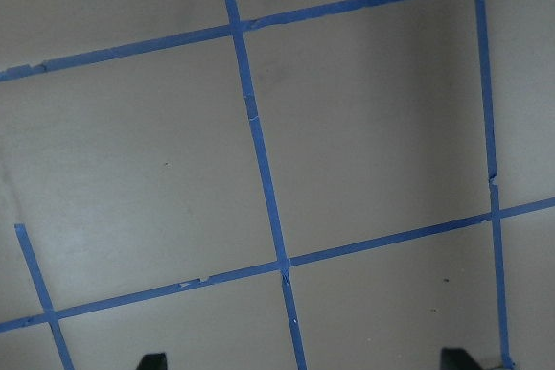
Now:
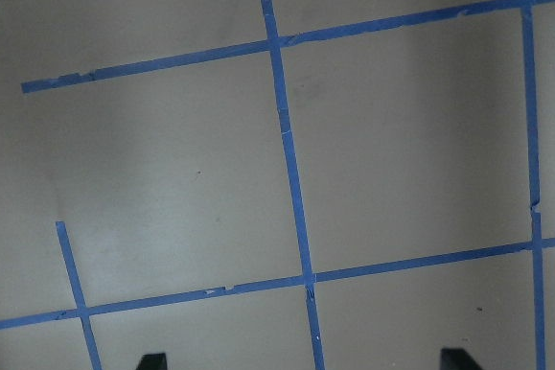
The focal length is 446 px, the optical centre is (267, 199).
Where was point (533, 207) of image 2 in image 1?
[491, 180]
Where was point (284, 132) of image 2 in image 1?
[251, 118]
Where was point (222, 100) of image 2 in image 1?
[186, 88]
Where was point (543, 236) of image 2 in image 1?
[501, 207]
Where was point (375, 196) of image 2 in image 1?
[344, 178]
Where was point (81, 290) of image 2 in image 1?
[48, 294]
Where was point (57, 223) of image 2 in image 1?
[17, 226]
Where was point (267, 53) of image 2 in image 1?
[230, 37]
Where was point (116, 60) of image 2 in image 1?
[70, 50]
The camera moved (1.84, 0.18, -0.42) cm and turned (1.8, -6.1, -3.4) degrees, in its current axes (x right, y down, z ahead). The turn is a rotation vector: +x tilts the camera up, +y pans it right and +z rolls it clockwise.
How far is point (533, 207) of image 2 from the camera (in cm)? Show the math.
Same point in image 1: (491, 180)
Lens distortion: small
With the camera's turn undone = (491, 180) rotated by (-1.8, 6.1, 3.4) degrees = (554, 209)
Shift in x = 554 − 533 = 21 px
Pixels from centre = 554 − 267 = 287 px
Depth = (focal length × move right − pixels from centre × move ahead) ÷ shift = (446 × 1.84 − 287 × (-0.42)) ÷ 21 = (820.64 − (-120.54)) ÷ 21 = 941.18 ÷ 21 = 44.8 cm
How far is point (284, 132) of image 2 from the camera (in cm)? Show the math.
Same point in image 1: (251, 118)
Lens distortion: small
With the camera's turn undone = (251, 118) rotated by (-1.8, 6.1, 3.4) degrees = (303, 133)
Shift in x = 303 − 284 = 19 px
Pixels from centre = 303 − 267 = 36 px
Depth = (focal length × move right − pixels from centre × move ahead) ÷ shift = (446 × 1.84 − 36 × (-0.42)) ÷ 19 = (820.64 − (-15.12)) ÷ 19 = 835.76 ÷ 19 = 44.0 cm
